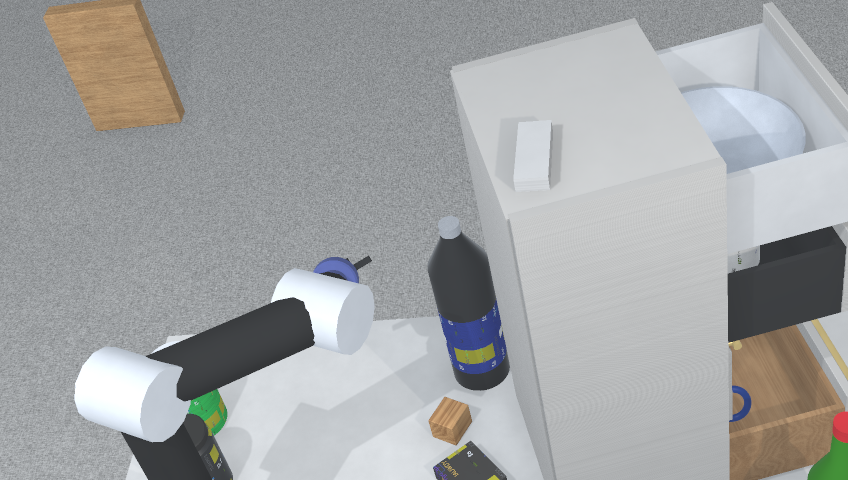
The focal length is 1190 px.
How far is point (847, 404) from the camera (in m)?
1.520
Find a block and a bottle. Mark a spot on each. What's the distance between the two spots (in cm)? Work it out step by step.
Block: pixel (533, 156), depth: about 121.7 cm
Bottle: pixel (468, 308), depth: about 168.7 cm
Difference in the image plane: about 19.0 cm
Depth difference = 168.7 - 121.7 = 47.0 cm
Total distance = sqrt(difference in the image plane^2 + depth difference^2) = sqrt(19.0^2 + 47.0^2) = 50.7 cm
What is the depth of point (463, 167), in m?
3.311
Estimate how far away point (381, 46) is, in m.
3.825
